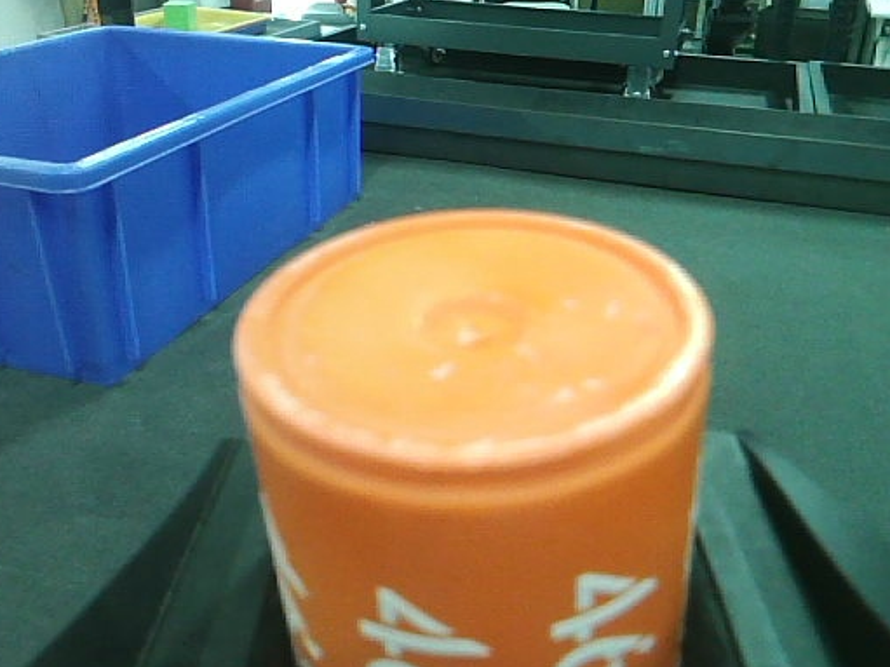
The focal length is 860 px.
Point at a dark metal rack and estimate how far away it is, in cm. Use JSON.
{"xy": [528, 33], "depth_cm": 181.5}
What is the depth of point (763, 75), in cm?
178.4
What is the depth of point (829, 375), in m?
0.68
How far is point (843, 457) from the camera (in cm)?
58.5
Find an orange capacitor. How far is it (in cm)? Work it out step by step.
Location: (472, 340)
Edge pixels: (255, 456), (702, 456)
Apparent size = 702 - 255 = 447 px
Real size ≈ 4.1 cm
Distance = focal length * real size / apparent size = 860 * 4.1 / 447 = 7.9 cm
